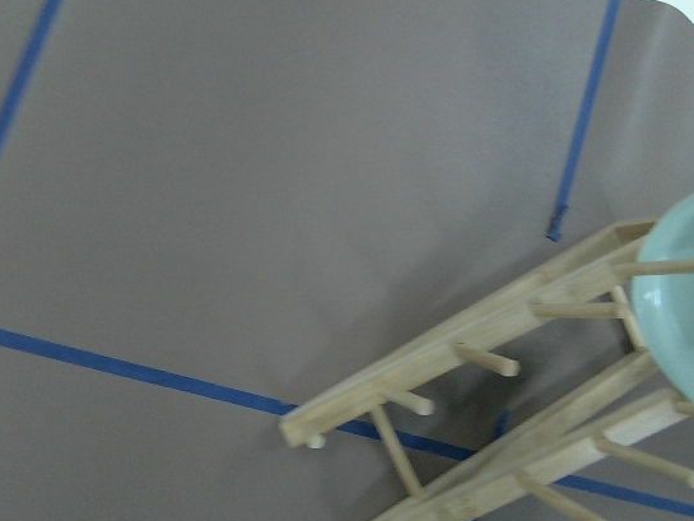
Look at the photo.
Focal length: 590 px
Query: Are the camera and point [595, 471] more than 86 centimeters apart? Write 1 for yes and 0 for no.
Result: 0
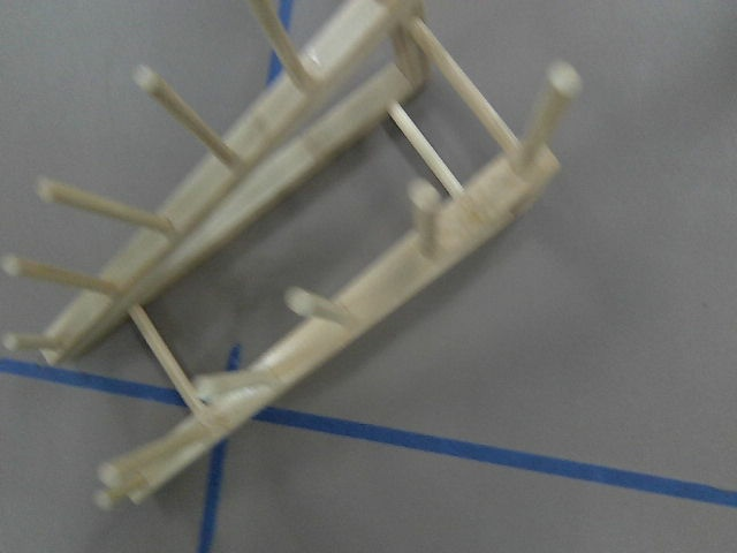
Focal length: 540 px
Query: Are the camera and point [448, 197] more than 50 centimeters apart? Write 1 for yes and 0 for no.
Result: 0
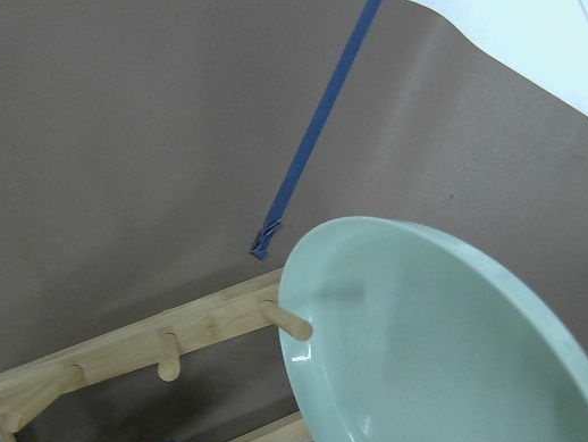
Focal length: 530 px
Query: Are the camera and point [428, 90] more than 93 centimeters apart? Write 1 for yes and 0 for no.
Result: 0
